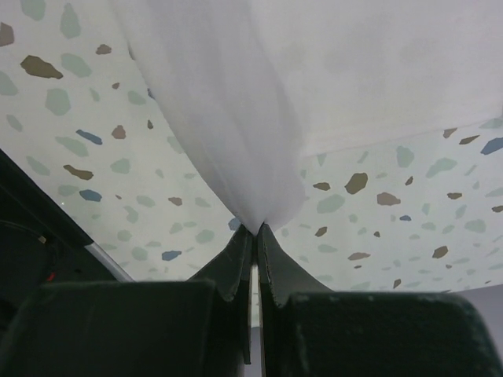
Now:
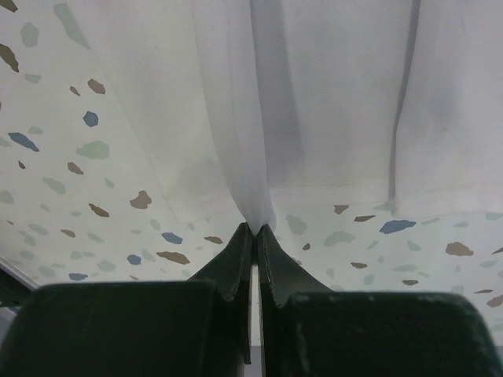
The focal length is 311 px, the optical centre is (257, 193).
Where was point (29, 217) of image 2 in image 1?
[139, 187]
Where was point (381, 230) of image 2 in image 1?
[482, 151]
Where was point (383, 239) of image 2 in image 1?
[482, 162]
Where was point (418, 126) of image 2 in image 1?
out of view
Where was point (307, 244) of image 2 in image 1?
[410, 178]
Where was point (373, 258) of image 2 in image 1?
[469, 184]
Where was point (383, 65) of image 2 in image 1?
out of view
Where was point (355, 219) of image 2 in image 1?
[460, 142]
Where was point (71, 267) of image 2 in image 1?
[167, 244]
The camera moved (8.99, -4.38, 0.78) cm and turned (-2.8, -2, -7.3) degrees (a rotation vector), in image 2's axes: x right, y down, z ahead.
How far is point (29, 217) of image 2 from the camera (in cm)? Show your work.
In image 1: (139, 187)
Lens distortion: small
With the camera's turn undone = (139, 187) rotated by (2.8, 2, 7.3) degrees = (154, 158)
Disparity in x = 154 - 29 = 125 px
Pixels from centre = 154 - 257 = -103 px
Depth = (focal length * move right - pixels from centre * move ahead) / disparity = (311 * 8.99 - (-103) * 0.78) / 125 = (2795.89 - (-80.34)) / 125 = 2876.23 / 125 = 23.0 cm
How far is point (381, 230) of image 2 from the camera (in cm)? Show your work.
In image 1: (482, 151)
Lens distortion: small
With the camera's turn undone = (482, 151) rotated by (2.8, 2, 7.3) degrees = (505, 165)
Disparity in x = 505 - 381 = 124 px
Pixels from centre = 505 - 257 = 248 px
Depth = (focal length * move right - pixels from centre * move ahead) / disparity = (311 * 8.99 - 248 * 0.78) / 124 = (2795.89 - 193.44) / 124 = 2602.45 / 124 = 21.0 cm
